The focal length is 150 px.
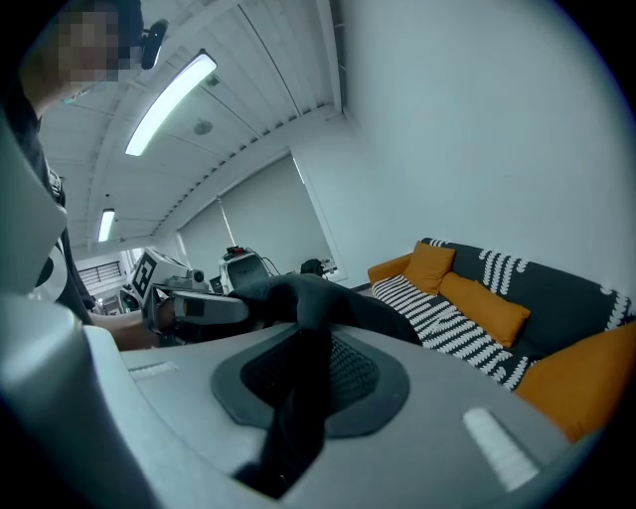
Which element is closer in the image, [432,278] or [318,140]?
[432,278]

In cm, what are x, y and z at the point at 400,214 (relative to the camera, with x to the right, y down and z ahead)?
(128.4, -57.2, 201.6)

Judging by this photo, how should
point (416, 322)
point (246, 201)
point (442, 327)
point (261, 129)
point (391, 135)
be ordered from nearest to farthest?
point (442, 327)
point (416, 322)
point (391, 135)
point (261, 129)
point (246, 201)

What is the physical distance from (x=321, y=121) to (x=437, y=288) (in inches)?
128.55

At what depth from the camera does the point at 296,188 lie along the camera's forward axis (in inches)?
113.16

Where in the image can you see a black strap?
(303, 383)

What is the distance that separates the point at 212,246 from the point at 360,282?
3.663 m

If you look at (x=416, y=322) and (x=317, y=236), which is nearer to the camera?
(x=416, y=322)

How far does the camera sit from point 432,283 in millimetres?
1138

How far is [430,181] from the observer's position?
1.125 metres

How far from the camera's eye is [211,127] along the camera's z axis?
1382 mm

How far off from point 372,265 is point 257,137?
3.436m

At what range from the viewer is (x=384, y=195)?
2.392 meters

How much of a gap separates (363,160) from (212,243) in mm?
3928

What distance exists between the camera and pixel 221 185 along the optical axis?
2997mm

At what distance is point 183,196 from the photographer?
3159 millimetres

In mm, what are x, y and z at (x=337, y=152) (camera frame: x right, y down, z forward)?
(431, -1835, 2455)

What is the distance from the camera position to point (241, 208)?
3181 millimetres
